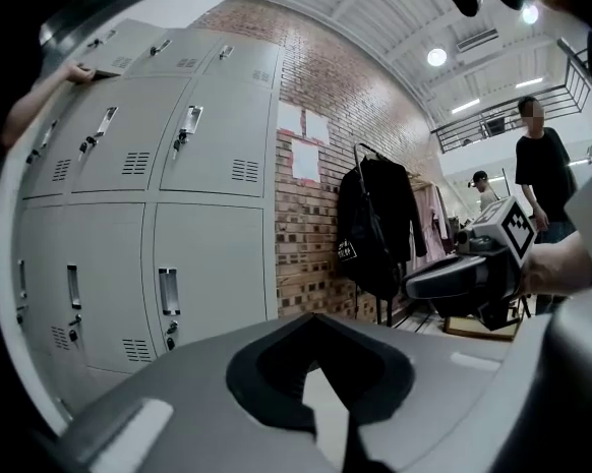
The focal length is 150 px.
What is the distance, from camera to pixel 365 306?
1067 mm

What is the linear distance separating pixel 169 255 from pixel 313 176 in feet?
2.86

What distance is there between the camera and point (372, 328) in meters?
0.07

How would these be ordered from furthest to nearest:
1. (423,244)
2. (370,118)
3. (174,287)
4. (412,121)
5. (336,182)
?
1. (412,121)
2. (370,118)
3. (336,182)
4. (423,244)
5. (174,287)

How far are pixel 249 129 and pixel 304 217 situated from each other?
569 mm

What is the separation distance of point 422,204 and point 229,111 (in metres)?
1.47

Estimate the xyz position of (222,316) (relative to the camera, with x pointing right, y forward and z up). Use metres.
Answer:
(-0.175, 0.320, -0.187)

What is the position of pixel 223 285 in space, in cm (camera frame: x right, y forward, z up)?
(-17.0, 33.2, -11.2)

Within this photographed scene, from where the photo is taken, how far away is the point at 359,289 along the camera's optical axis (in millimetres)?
1045

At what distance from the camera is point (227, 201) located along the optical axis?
355 mm

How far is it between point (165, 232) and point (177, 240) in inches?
1.34

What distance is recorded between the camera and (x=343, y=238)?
32.14 inches

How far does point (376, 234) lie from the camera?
0.67 m

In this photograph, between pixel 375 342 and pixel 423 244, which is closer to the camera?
pixel 375 342

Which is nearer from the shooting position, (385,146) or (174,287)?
(174,287)

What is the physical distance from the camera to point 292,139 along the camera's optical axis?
894 mm

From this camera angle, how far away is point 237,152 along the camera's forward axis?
374 mm

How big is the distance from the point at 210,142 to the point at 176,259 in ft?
0.98

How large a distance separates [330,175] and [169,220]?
0.95 m

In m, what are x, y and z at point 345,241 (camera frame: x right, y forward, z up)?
(0.251, 0.755, -0.026)

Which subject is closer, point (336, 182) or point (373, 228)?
point (373, 228)

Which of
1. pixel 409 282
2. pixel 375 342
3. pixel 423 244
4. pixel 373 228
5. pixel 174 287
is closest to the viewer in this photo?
pixel 375 342

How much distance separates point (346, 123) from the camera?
111.5 cm
